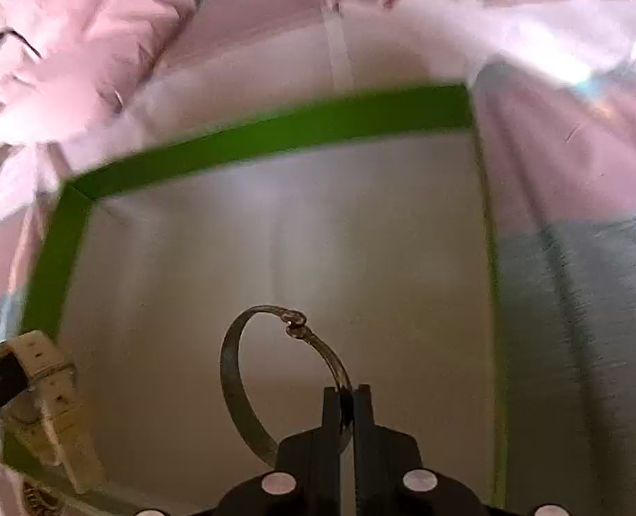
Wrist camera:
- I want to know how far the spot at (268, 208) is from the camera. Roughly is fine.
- ~274 mm
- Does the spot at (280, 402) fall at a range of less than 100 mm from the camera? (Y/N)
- N
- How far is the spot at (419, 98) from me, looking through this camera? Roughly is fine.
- ~191 mm
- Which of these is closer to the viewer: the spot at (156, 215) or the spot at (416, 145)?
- the spot at (416, 145)
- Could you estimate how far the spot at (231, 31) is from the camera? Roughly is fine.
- ~420 mm
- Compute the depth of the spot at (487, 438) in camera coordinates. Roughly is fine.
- ~170 mm
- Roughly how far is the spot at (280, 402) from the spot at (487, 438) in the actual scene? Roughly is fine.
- ~109 mm
